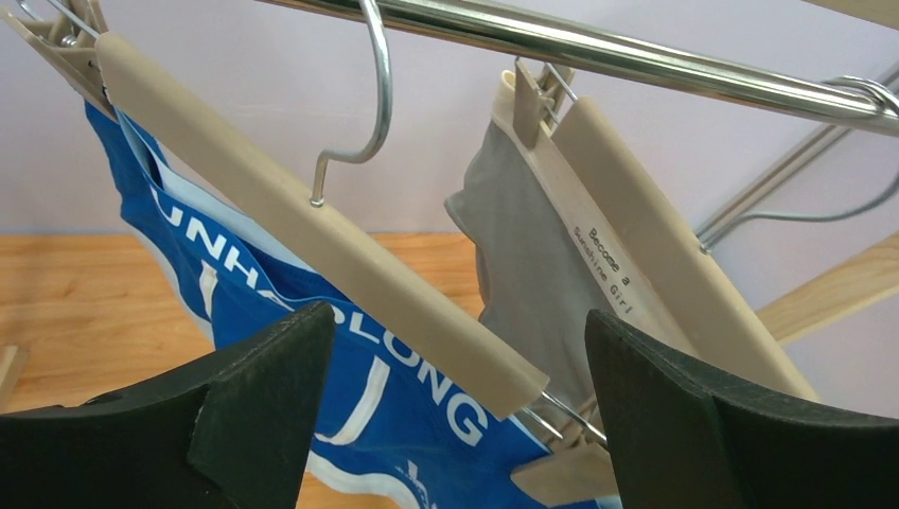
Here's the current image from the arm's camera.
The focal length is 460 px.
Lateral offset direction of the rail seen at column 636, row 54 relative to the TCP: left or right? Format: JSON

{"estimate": "right"}

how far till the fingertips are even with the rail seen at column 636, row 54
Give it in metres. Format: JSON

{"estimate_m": 0.034}

